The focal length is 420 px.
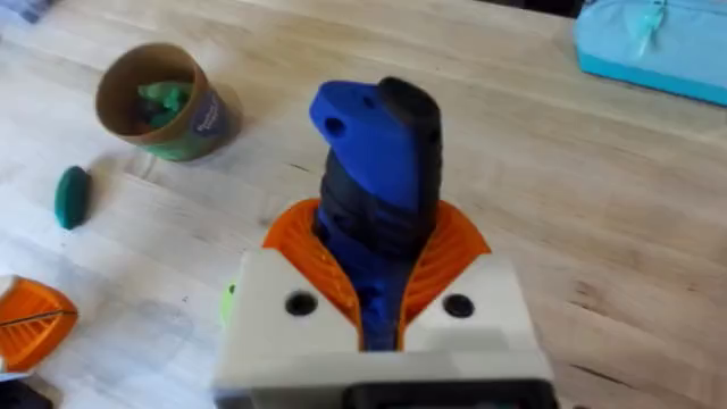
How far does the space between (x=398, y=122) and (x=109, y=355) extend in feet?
1.82

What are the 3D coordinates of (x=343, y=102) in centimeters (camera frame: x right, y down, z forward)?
(-0.8, -3.1, 13.5)

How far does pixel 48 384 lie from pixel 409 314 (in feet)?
1.97

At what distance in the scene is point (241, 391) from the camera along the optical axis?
9.1 cm

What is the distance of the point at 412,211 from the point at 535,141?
0.46 meters

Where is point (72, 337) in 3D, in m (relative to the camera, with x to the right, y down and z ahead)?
(-0.381, 0.180, 0.534)

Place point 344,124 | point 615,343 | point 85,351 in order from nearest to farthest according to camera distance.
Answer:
point 344,124 < point 615,343 < point 85,351

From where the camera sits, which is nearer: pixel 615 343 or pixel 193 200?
pixel 615 343

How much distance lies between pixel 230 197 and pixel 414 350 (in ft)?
1.72

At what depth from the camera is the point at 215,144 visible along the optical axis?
596 millimetres

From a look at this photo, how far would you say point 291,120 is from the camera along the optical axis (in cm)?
61.2

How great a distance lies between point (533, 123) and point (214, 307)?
47.7cm

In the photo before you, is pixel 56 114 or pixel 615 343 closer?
pixel 615 343

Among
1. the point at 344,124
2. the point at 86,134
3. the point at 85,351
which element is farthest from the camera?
the point at 86,134

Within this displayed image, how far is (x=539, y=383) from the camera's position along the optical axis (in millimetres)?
92

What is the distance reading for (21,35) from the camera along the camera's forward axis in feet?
2.62

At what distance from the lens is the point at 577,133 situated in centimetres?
53.6

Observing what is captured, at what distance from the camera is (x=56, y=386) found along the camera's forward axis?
50.9 centimetres

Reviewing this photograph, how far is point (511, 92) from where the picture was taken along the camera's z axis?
577 millimetres

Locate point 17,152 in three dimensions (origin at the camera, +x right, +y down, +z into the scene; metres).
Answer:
(-0.575, -0.075, 0.679)

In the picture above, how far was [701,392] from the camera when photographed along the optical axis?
0.41m

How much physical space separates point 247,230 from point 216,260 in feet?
0.18

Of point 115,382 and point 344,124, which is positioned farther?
point 115,382
